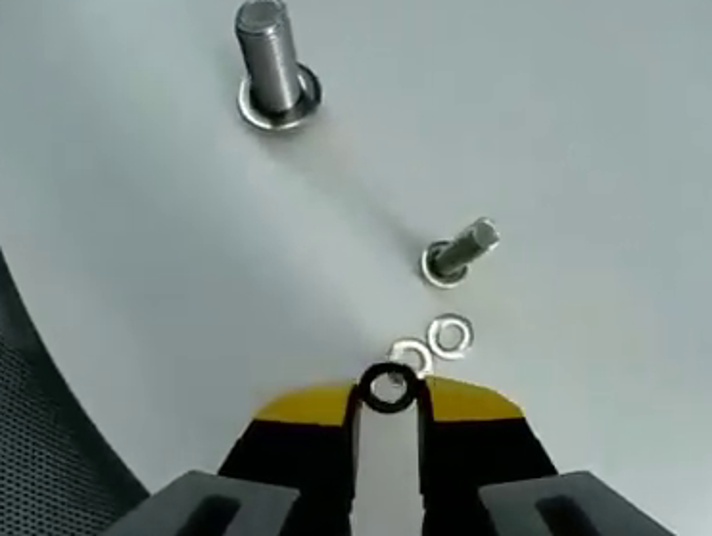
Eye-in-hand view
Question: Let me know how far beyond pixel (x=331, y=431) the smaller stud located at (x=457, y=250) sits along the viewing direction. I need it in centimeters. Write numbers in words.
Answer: five centimetres

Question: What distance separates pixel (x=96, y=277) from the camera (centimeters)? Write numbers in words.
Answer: sixteen centimetres

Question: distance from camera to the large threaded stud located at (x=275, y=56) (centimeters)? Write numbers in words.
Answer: thirteen centimetres

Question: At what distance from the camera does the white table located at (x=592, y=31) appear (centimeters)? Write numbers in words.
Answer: nineteen centimetres

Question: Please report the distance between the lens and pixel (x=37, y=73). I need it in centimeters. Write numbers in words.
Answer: eighteen centimetres

